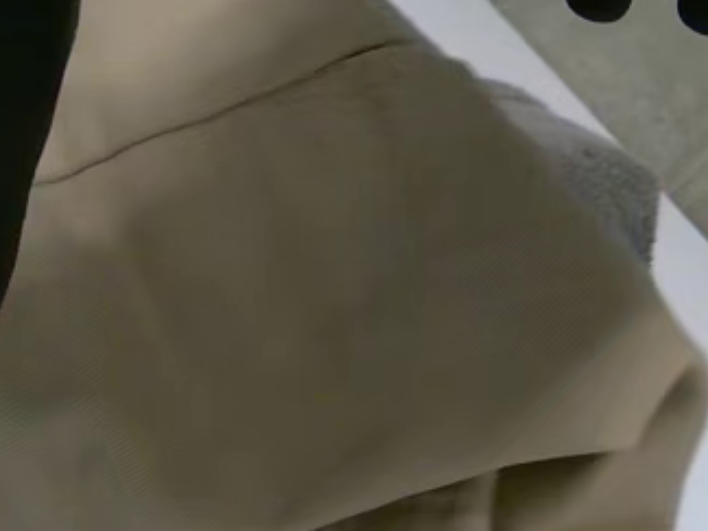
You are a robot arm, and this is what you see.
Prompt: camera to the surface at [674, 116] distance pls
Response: about 70.0 centimeters

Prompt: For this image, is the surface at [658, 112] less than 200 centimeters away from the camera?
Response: yes

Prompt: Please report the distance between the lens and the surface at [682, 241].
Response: about 61.9 centimeters

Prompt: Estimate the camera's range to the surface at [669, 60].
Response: about 69.8 centimeters

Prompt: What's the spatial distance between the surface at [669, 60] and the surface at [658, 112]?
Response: about 4.3 centimeters

